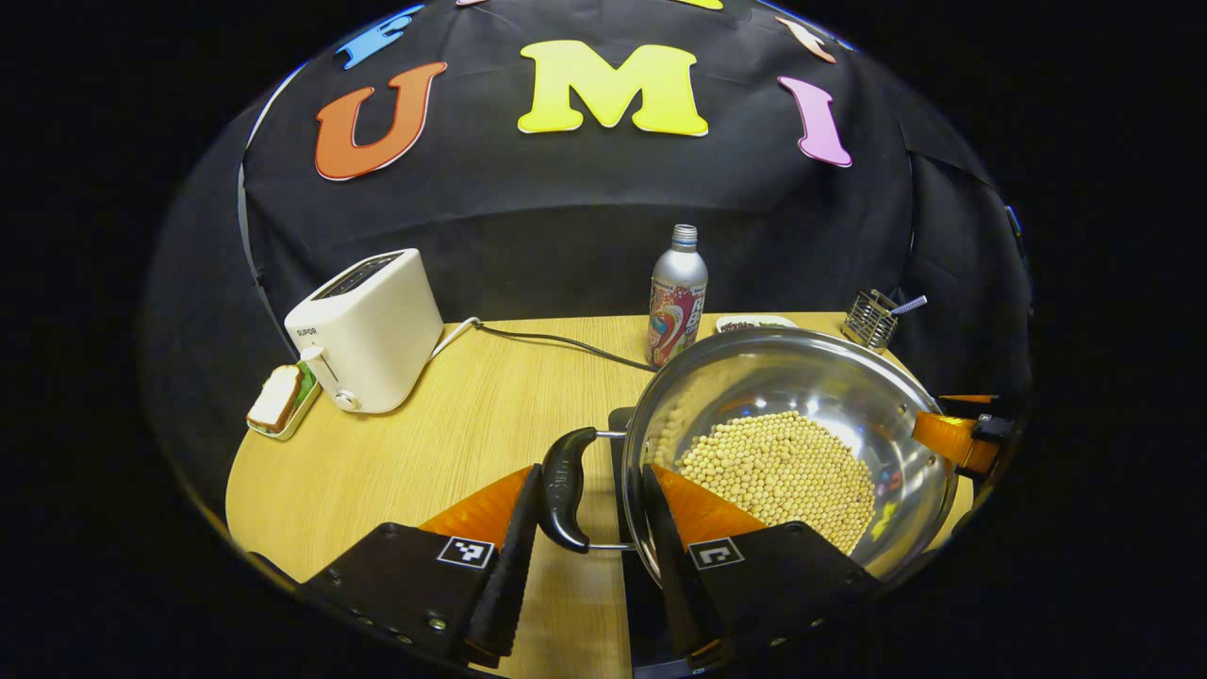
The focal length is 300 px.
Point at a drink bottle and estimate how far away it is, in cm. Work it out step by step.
Pixel: (678, 297)
Opposite edges: (651, 293), (705, 298)
Size in the image = sqrt((705 - 651)**2 + (298 - 293)**2) = 54 px
True size ~ 5.8 cm
Distance = focal length * true size / size in the image = 300 * 5.8 / 54 = 32.2 cm
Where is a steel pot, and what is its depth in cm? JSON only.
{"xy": [802, 378], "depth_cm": 22.6}
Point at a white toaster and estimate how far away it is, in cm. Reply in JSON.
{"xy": [368, 329], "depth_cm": 24.3}
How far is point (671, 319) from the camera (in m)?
0.319
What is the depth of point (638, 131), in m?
0.399
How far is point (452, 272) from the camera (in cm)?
50.2
